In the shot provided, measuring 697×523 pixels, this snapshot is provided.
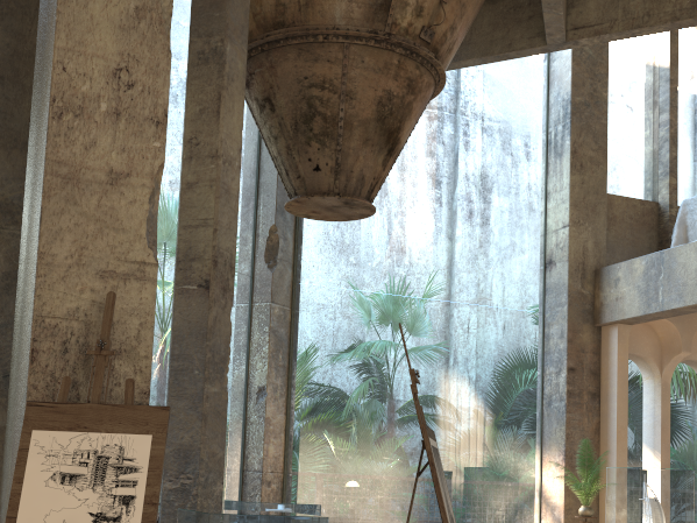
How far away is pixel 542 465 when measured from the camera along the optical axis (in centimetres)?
1273

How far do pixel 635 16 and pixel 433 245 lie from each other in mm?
45413

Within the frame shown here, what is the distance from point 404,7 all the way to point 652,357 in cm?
653

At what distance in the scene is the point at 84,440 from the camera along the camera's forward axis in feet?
15.4

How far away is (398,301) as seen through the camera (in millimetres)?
50963

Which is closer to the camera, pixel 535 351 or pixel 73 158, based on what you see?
pixel 73 158

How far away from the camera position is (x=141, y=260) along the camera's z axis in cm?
542

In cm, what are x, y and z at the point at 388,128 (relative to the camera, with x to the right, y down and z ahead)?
(34, -114, 902)

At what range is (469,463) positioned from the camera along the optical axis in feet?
163

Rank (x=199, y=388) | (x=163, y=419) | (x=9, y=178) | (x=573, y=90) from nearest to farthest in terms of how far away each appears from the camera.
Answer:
1. (x=163, y=419)
2. (x=199, y=388)
3. (x=9, y=178)
4. (x=573, y=90)

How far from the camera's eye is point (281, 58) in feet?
28.9

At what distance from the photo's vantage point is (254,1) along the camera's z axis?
881 centimetres

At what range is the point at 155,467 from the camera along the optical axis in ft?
15.2

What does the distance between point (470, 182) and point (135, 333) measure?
52.6 meters

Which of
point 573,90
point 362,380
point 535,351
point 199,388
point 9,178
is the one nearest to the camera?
point 199,388

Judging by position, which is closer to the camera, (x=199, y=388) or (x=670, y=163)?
(x=199, y=388)

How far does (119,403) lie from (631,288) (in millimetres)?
8387

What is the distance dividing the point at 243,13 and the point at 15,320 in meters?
2.95

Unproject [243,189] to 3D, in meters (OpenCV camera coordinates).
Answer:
(-4.26, -2.89, 41.90)

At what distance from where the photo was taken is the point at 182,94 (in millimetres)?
47283

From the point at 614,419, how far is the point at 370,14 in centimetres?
621

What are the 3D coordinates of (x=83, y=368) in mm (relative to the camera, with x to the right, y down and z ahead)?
(-1362, 549, 5191)

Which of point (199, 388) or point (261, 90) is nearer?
point (199, 388)
